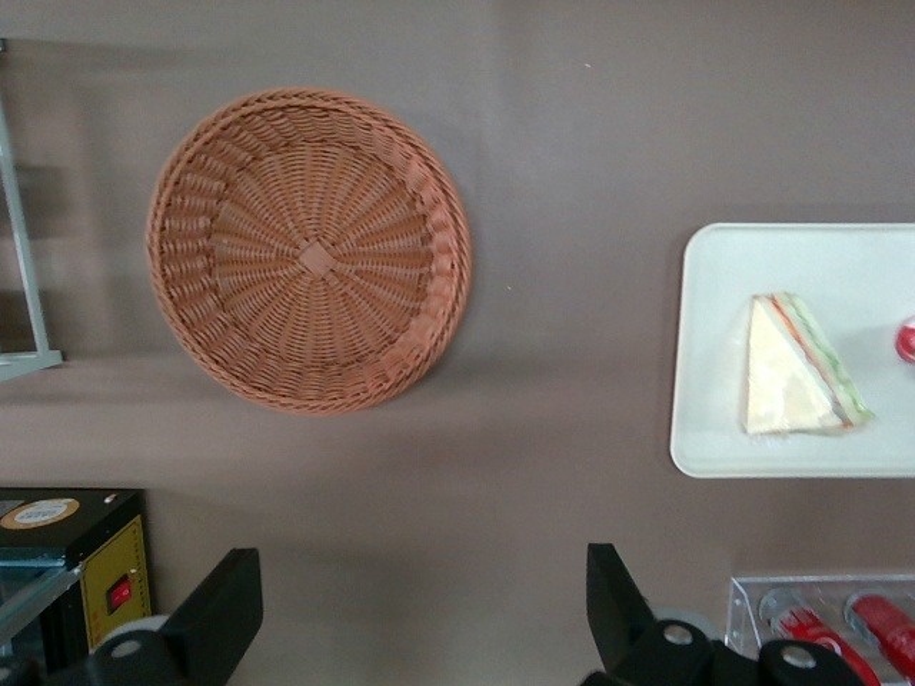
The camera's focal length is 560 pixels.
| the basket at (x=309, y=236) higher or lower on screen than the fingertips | higher |
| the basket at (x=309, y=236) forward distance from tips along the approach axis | 39.8cm |
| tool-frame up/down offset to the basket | up 10.0cm |
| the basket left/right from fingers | left 13.4cm |
